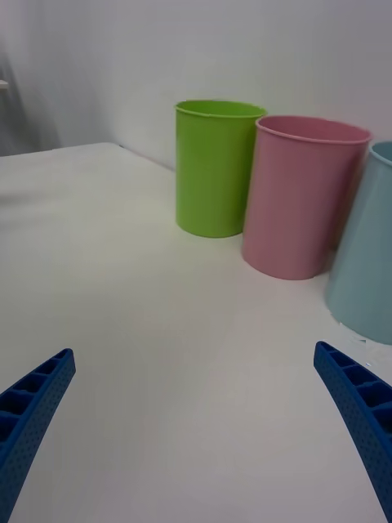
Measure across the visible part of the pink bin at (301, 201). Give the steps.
Actual size ≈ 26.8 cm
Edges: (294, 279), (315, 117)
Size in the image = sqrt((315 - 294)^2 + (279 - 117)^2) = 163 px
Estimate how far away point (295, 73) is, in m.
0.550
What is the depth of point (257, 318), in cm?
44.8
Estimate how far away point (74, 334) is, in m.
0.405
